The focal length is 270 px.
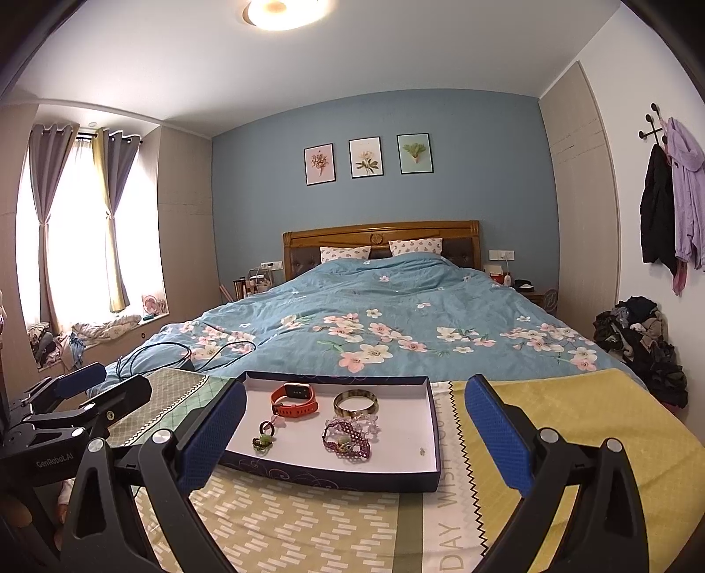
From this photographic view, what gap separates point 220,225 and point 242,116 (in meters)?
1.259

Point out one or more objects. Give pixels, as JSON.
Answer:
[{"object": "orange watch", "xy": [294, 400]}, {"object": "yellow cloth", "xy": [594, 418]}, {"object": "brown bangle", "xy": [354, 403]}, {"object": "purple beaded bracelet", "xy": [346, 438]}]

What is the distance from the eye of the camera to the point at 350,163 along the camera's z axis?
2.266 metres

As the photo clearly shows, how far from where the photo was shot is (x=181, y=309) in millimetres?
2289

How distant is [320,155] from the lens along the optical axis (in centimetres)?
230.0

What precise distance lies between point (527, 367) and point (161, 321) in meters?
2.656

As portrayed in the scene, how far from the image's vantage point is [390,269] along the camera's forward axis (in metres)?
1.966

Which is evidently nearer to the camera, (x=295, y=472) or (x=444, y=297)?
(x=295, y=472)

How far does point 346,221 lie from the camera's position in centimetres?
240.6

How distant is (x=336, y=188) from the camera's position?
2.348 meters

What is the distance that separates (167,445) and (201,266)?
2.992m

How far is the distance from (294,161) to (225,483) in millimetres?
2720

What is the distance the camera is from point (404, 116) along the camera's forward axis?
204.2cm

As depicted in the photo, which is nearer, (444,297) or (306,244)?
(444,297)

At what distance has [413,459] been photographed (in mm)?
255

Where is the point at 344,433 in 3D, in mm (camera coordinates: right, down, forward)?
(-12, 159, 309)

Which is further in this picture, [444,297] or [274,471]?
[444,297]

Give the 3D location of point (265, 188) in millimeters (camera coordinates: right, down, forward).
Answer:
(-903, -1195, 2494)
